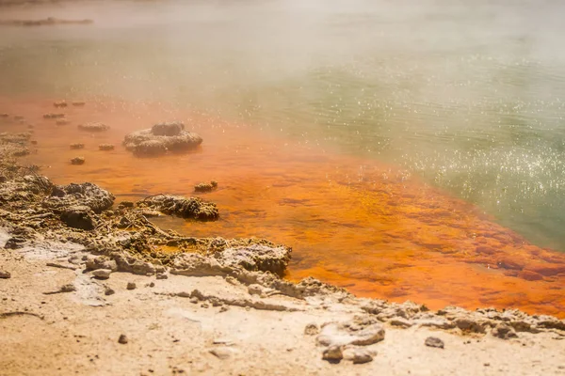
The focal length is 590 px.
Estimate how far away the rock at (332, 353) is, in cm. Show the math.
Endpoints: (322, 354), (343, 354)
Actual span ≈ 11.2 cm
Span in pixels = 343 - 322 = 21 px
Distance = focal length × actual span / span in pixels = 590 × 11.2 / 21 = 314.7 cm
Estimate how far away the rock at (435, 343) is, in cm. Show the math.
Endpoints: (424, 341), (444, 344)
Actual span ≈ 11.3 cm
Span in pixels = √((444 - 424)² + (344 - 341)²) = 20 px
Distance = focal length × actual span / span in pixels = 590 × 11.3 / 20 = 333.4 cm
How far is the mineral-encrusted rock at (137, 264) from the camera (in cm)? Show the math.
Endpoints: (115, 261), (155, 269)
Actual span ≈ 29.3 cm
Span in pixels = √((155 - 115)² + (269 - 261)²) = 41 px
Distance = focal length × actual span / span in pixels = 590 × 29.3 / 41 = 421.6 cm
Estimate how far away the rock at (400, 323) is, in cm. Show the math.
Endpoints: (389, 320), (412, 325)
Actual span ≈ 13.9 cm
Span in pixels = √((412 - 389)² + (325 - 320)²) = 24 px
Distance = focal length × actual span / span in pixels = 590 × 13.9 / 24 = 341.7 cm
